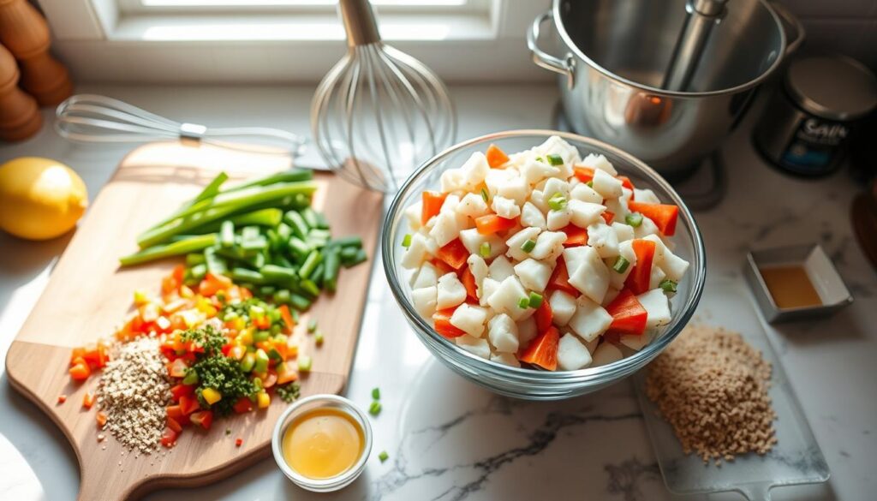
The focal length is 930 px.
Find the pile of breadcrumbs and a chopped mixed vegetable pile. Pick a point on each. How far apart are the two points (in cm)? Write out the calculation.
Pile of breadcrumbs: at (714, 394), depth ≈ 70.2 cm
Chopped mixed vegetable pile: at (544, 257), depth ≈ 64.6 cm
Gap across the image ≈ 17.1 cm
Depth gap = 70.2 - 64.6 = 5.6 cm
Total distance = √(gap across the image² + depth gap²) = √(17.1² + 5.6²) = 18.0 cm
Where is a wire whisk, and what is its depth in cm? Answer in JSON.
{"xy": [158, 128], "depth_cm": 89.3}
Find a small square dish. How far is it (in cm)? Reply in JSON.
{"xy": [796, 283], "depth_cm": 78.0}
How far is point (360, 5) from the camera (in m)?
0.741
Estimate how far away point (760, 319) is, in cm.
77.4
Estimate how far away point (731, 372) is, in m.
0.716
